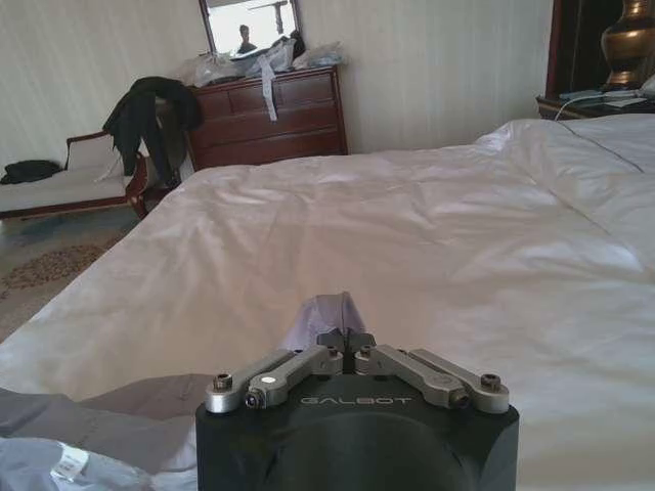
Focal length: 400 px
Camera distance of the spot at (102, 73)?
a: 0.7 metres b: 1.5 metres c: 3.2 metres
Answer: c
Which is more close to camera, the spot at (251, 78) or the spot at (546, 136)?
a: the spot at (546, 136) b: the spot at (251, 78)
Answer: a
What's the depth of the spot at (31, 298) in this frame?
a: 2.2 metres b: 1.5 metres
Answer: a
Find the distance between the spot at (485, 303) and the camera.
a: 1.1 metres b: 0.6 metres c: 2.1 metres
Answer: b
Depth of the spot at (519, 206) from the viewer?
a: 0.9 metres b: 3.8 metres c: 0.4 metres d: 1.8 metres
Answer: a
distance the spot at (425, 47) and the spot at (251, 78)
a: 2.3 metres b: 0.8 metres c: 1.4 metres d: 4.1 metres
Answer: c
